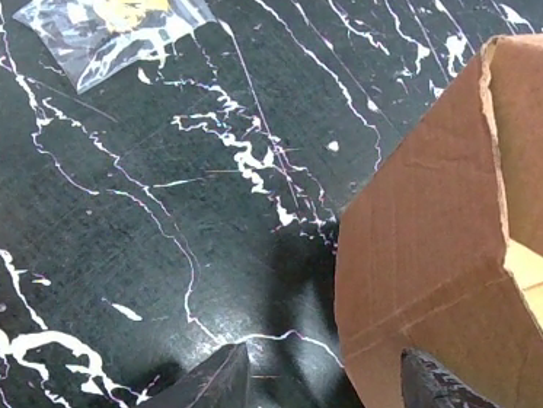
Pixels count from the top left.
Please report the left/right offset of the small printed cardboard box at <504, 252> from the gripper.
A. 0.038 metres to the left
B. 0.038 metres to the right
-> B. 0.038 metres to the right
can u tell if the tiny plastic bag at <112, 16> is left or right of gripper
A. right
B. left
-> B. left
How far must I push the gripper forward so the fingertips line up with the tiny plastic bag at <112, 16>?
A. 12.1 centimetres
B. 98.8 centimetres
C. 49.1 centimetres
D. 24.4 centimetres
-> A. 12.1 centimetres
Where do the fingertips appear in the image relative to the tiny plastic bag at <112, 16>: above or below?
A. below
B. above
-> A. below
